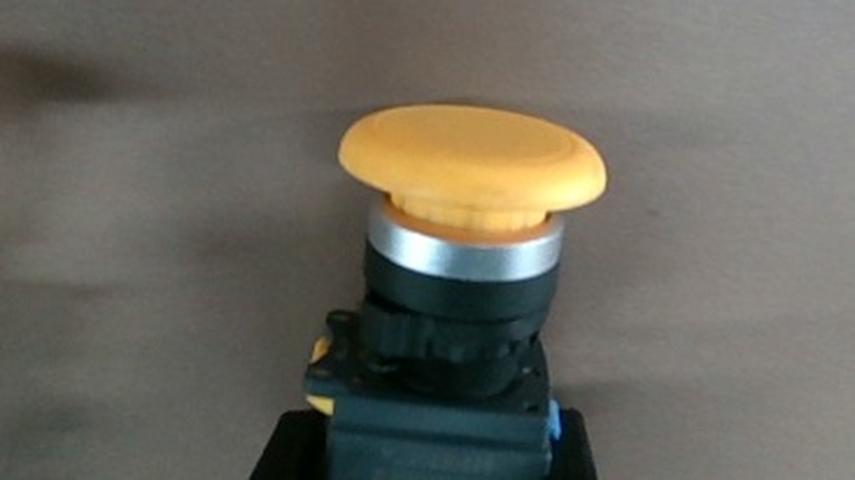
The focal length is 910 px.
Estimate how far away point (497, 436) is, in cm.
13.3
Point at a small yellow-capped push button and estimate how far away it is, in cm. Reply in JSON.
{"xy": [481, 171], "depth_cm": 12.9}
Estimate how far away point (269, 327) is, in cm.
15.9
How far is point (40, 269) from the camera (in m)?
0.15
